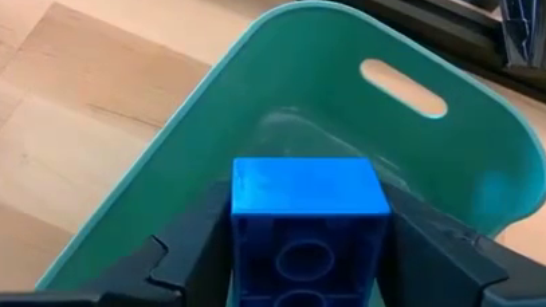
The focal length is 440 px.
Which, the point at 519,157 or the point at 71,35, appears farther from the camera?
the point at 71,35

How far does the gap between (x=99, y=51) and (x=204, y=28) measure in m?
0.05

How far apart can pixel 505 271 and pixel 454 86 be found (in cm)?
9.4

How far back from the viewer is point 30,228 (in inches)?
6.34

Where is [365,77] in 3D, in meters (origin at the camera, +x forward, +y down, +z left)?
(0.160, -0.028, -0.034)

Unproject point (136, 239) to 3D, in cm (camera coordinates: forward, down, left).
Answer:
(13.8, 2.7, 4.3)

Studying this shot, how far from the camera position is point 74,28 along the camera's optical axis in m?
0.19

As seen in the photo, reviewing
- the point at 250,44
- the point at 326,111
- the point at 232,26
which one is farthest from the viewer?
the point at 232,26

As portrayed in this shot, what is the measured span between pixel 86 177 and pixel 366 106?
0.11m

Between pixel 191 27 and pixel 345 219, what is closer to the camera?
pixel 345 219

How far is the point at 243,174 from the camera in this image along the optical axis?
0.315ft

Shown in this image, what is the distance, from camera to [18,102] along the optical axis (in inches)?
6.94

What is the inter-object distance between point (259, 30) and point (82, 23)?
0.334ft

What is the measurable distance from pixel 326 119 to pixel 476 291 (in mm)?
129

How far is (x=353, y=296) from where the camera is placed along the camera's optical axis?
0.10m

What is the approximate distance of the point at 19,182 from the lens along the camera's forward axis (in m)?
0.17

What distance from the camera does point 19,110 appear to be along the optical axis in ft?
0.57

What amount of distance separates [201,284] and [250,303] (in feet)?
0.10

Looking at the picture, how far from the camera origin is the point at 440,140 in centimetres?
15.9

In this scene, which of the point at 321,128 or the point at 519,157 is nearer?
the point at 519,157

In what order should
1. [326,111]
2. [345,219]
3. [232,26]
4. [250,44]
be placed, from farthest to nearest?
1. [232,26]
2. [326,111]
3. [250,44]
4. [345,219]

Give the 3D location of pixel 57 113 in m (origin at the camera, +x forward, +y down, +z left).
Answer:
(0.177, -0.017, 0.089)

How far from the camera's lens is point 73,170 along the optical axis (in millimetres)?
171
